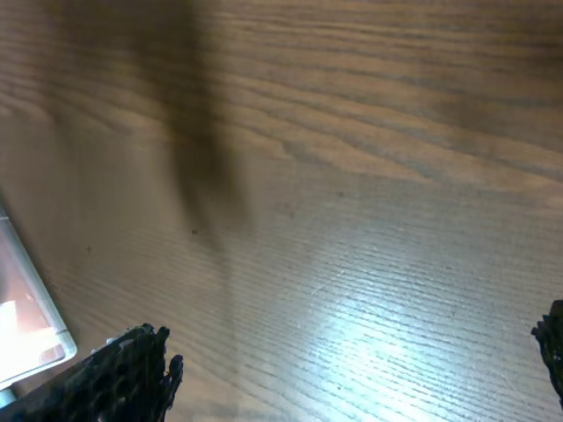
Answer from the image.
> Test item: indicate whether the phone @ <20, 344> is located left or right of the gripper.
Left
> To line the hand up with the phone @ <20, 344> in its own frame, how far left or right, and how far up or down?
Left: 15.1 cm, down: 6.1 cm
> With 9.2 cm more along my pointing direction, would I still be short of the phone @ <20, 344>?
No
